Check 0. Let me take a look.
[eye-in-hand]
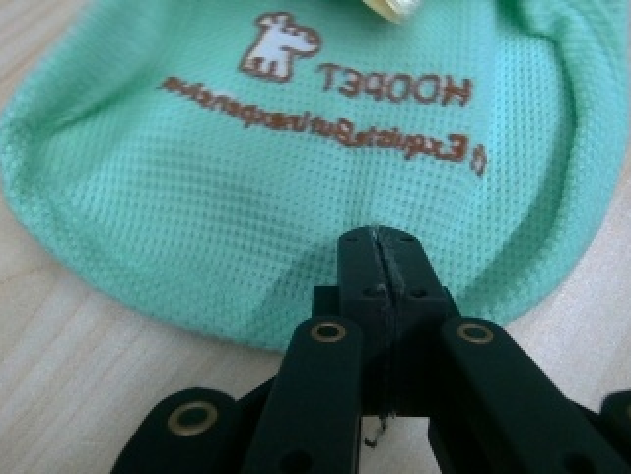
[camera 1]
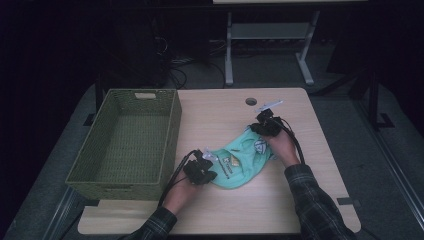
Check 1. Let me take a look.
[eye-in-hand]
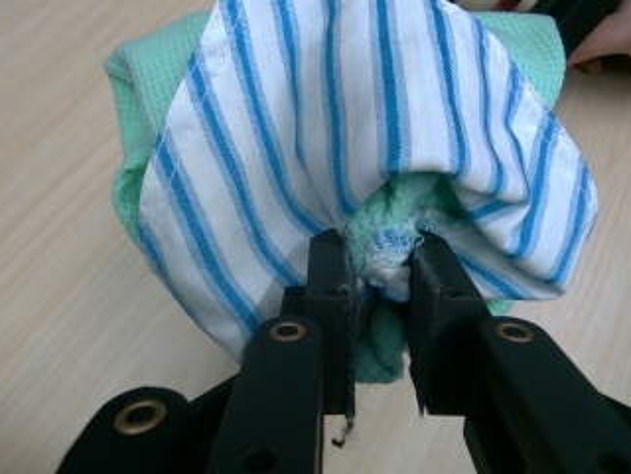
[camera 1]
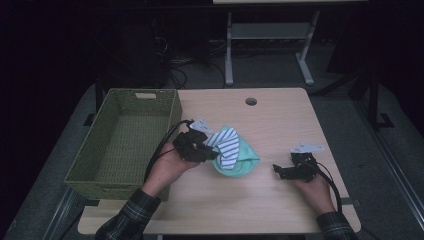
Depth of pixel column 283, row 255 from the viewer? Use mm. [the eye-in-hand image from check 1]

99

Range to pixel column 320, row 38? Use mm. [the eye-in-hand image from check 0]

131

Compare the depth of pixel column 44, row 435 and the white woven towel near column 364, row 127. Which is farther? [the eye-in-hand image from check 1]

pixel column 44, row 435

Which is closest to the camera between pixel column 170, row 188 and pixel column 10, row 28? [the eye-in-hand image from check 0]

pixel column 170, row 188

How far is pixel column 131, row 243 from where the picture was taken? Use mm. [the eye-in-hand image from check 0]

96

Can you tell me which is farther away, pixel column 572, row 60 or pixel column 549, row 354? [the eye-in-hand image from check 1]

pixel column 572, row 60

